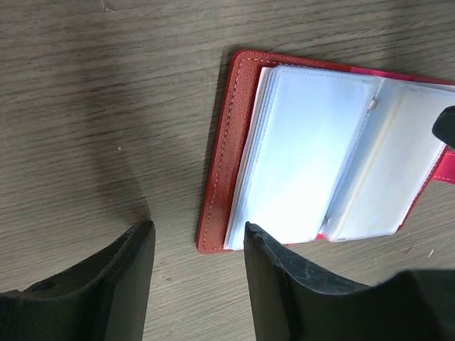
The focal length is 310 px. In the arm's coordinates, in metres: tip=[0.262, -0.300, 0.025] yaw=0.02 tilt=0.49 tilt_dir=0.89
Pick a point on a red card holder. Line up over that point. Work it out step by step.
Red card holder: at (248, 62)
Where the gripper would land: (193, 214)
Error right in the image ≈ 0.023 m
Error up in the image ≈ 0.073 m
Image right, in the arm's axes = (cos(yaw), sin(yaw)) = (cos(0.02), sin(0.02)) = (1.000, 0.020)
Image up, in the arm's axes = (-sin(yaw), cos(yaw)) = (-0.020, 1.000)
Move = error right × image right + error up × image up = 0.023 × (1.000, 0.020) + 0.073 × (-0.020, 1.000) = (0.022, 0.073) m
New position = tip + move = (0.262, -0.300) + (0.022, 0.073) = (0.284, -0.227) m
Distance to move = √(0.022² + 0.073²) = 0.076 m
Already lined up (within 0.02 m)? 0.076 ≥ 0.02, so no
